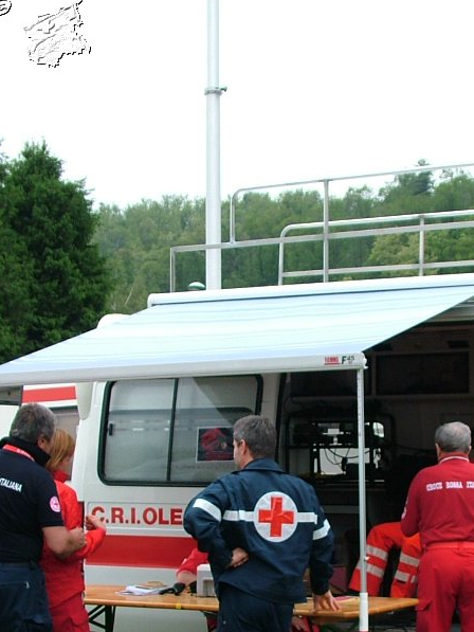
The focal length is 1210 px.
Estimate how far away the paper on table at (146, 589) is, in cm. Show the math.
Edges: (123, 589), (168, 588)
Real size: about 27.4 cm
Size in pixels = sqrt((168 - 123)^2 + (589 - 588)^2) = 45 px
Distance = focal length * real size / size in pixels = 1210 * 27.4 / 45 = 736.8 cm
